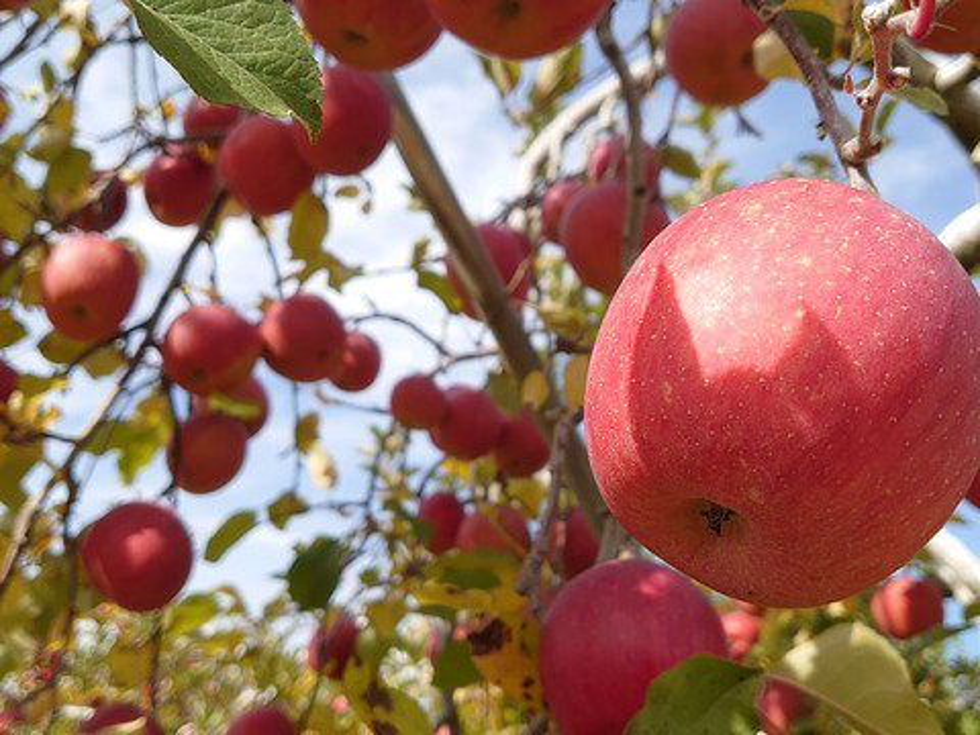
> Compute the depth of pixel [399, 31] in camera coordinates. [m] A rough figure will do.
0.82 m.
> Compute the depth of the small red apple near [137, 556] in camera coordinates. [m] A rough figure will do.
0.95 m.
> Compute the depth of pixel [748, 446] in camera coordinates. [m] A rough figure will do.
0.55 m.
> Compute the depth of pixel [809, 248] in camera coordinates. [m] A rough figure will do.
0.56 m.
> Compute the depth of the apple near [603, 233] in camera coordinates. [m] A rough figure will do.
0.94 m.
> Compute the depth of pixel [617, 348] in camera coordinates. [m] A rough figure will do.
0.59 m.
